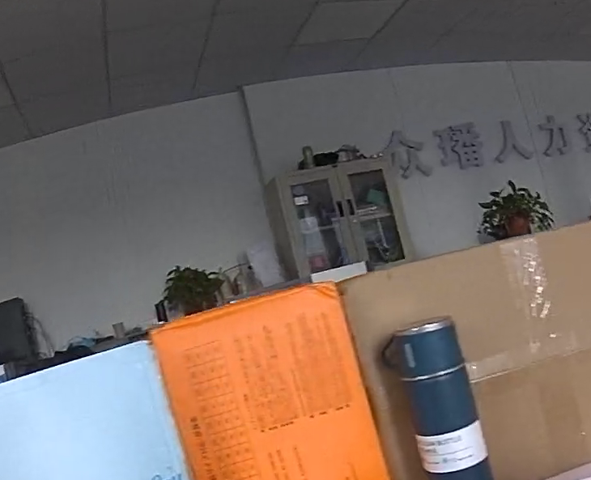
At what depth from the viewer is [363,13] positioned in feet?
11.763

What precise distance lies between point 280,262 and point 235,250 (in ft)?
1.073

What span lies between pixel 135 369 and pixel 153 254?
11.878 ft

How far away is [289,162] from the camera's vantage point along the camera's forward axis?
14.222 feet

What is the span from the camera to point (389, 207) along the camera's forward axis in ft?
13.721

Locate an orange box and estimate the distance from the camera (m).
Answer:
(273, 433), 0.586 m

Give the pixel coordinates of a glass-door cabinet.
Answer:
(338, 214)

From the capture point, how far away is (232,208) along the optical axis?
4236mm

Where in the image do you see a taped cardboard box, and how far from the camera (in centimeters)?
[548, 352], 61.8 centimeters

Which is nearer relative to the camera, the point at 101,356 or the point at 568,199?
the point at 101,356

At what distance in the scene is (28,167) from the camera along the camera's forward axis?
3971 mm

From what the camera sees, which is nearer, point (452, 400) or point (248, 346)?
point (452, 400)

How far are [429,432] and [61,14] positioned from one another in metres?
2.824

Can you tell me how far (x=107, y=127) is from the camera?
13.646ft

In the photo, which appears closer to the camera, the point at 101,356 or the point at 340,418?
the point at 101,356

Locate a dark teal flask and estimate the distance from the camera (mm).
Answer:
(443, 409), 532 mm

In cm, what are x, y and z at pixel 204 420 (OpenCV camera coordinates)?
(-9.4, 17.7, 58.3)

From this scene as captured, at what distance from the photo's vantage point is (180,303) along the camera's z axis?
3.877m

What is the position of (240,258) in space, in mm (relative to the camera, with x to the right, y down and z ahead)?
(-382, 122, 4169)

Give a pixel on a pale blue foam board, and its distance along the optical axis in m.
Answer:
[14, 457], 0.460 m

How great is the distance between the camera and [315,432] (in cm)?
58.9

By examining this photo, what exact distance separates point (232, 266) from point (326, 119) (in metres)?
1.295
